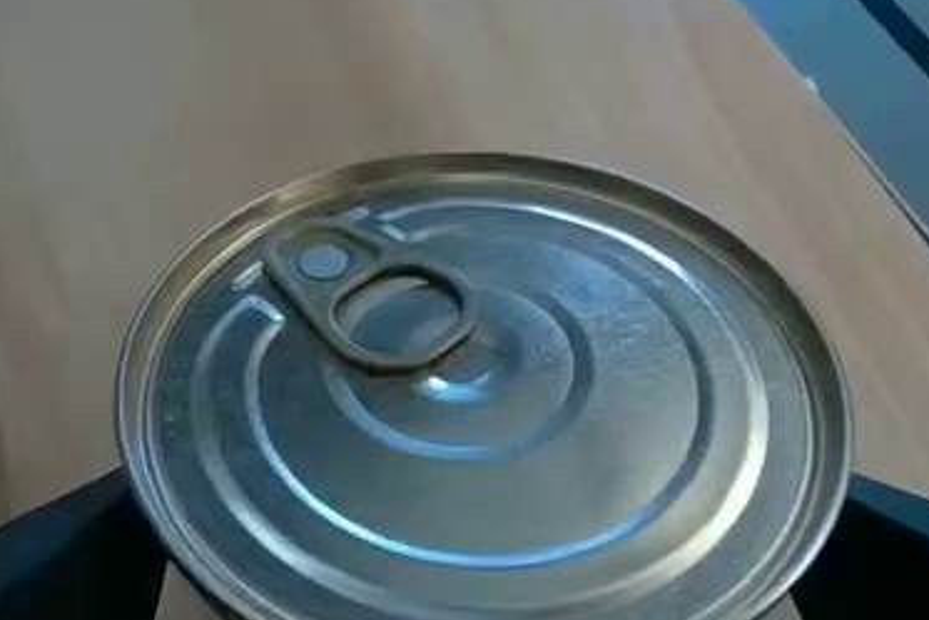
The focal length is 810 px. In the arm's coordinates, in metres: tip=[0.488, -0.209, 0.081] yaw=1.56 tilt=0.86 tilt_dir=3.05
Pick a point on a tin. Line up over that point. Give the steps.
Tin: pixel (484, 427)
Where the gripper would land: (477, 488)
Error right in the picture ≈ -0.003 m
Error up in the picture ≈ -0.001 m
Picture right, in the arm's axes = (cos(yaw), sin(yaw)) = (cos(1.56), sin(1.56)) = (0.011, 1.000)
Picture up, in the arm's axes = (-sin(yaw), cos(yaw)) = (-1.000, 0.011)
Move = error right × picture right + error up × picture up = -0.003 × (0.011, 1.000) + (-0.001) × (-1.000, 0.011) = (0.001, -0.003) m
Goal = tip + move = (0.488, -0.209) + (0.001, -0.003) = (0.489, -0.212) m
Length of the move = √(0.001² + (-0.003)²) = 0.003 m
Already lined up (within 0.02 m)? 0.003 < 0.02, so yes
